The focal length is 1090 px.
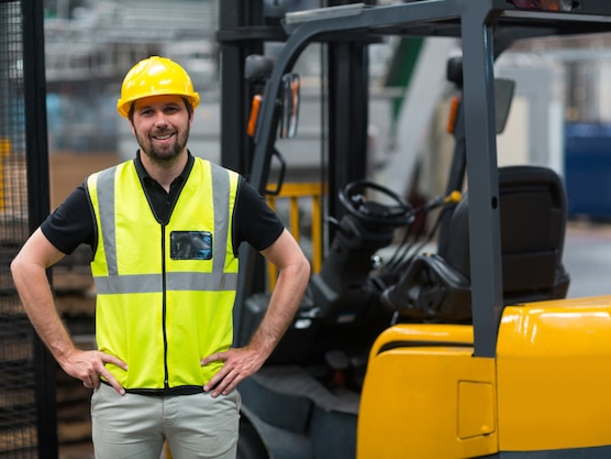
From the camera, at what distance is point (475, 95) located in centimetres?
339

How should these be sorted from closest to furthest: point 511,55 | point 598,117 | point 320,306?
point 320,306
point 511,55
point 598,117

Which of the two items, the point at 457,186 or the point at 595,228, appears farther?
the point at 595,228

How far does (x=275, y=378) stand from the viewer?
16.3 ft

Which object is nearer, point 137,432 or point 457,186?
point 137,432

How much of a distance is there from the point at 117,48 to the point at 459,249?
1366 centimetres

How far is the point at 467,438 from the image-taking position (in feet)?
11.6

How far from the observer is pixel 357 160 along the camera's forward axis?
551 cm

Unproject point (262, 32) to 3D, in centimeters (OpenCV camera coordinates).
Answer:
(-20, -89, 493)

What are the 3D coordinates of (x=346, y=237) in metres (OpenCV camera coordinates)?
(0.19, 0.03, 4.90)

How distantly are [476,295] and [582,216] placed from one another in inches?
615

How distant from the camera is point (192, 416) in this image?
310 centimetres

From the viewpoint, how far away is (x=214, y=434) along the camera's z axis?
3.13m

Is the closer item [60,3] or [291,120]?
[291,120]

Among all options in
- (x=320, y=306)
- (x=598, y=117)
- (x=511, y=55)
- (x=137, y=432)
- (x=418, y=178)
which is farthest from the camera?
(x=598, y=117)

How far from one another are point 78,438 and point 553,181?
10.8ft

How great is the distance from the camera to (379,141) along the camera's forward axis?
416 inches

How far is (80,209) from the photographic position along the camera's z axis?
10.2 ft

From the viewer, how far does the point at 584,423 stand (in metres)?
3.36

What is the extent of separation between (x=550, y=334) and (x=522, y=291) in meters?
0.73

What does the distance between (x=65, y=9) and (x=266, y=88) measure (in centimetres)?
1338

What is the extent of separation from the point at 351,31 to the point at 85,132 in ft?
59.3

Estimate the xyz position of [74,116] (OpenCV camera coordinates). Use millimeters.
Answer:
(-4716, -2308, 22141)
